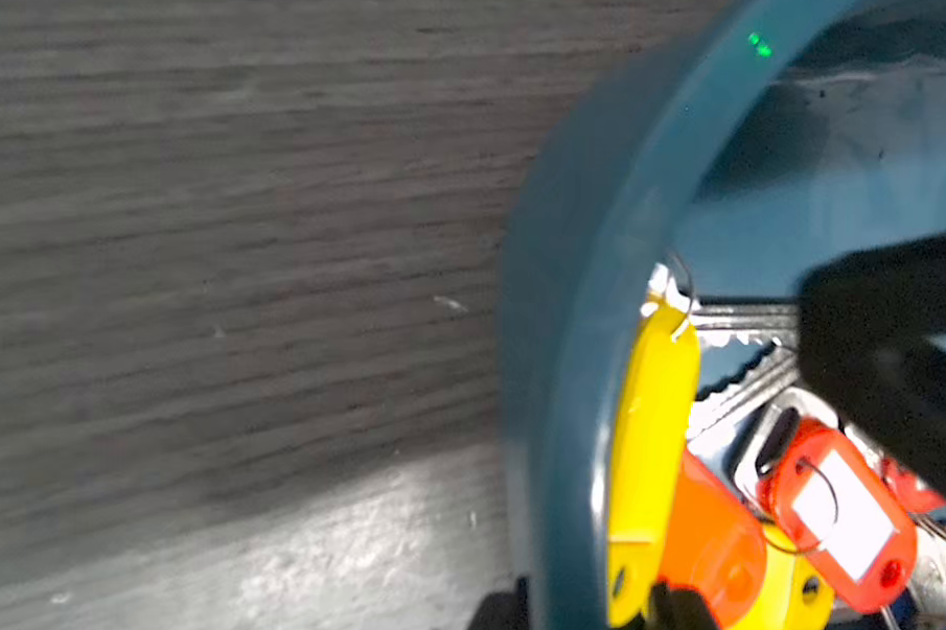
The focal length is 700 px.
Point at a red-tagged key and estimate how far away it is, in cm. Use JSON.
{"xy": [829, 498], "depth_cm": 12.7}
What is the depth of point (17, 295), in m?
0.093
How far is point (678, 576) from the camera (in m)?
0.114
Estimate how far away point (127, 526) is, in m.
0.103
